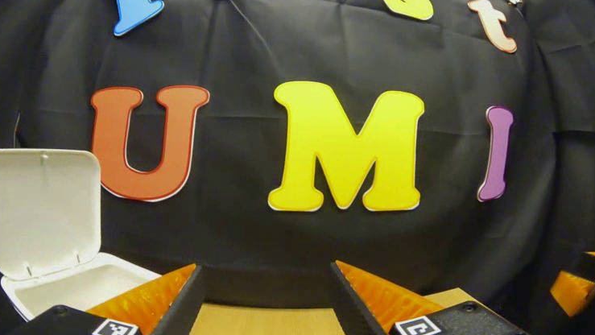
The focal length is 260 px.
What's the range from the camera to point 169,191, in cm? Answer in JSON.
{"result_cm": 51.0}

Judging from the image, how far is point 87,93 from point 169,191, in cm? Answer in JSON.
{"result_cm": 37.7}

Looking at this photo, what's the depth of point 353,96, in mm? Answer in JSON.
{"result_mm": 539}

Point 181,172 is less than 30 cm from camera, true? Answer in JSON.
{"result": false}

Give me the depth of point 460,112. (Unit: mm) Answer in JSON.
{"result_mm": 547}

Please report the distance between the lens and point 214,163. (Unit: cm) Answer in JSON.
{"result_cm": 51.7}

